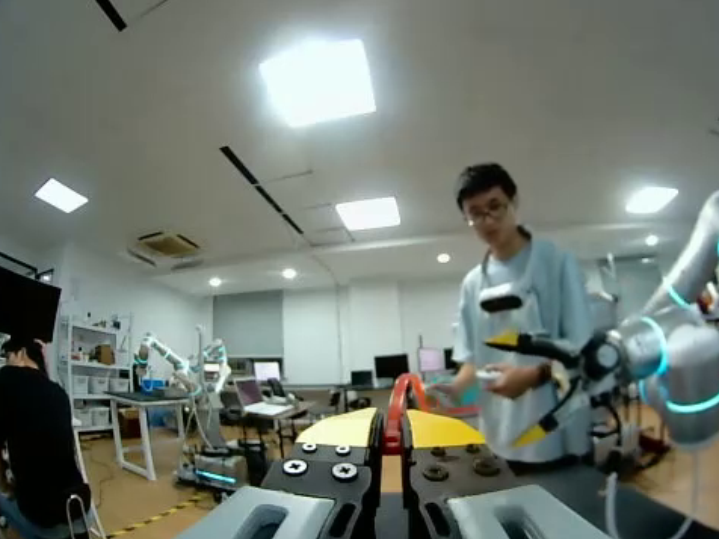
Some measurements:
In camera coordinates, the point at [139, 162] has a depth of 81.8 inches.
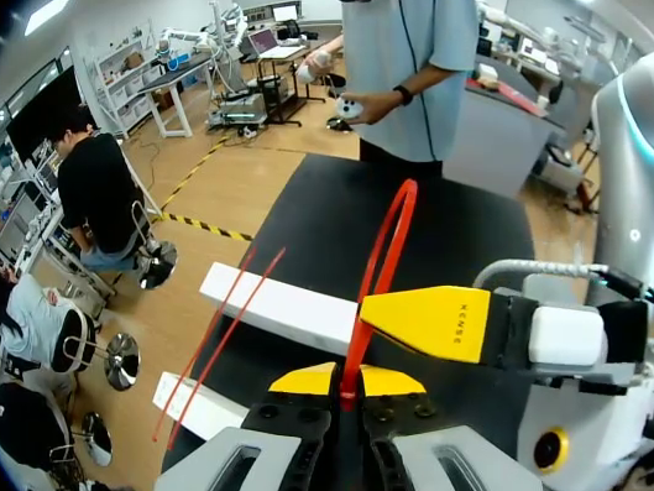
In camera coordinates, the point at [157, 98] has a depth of 122.7 inches.
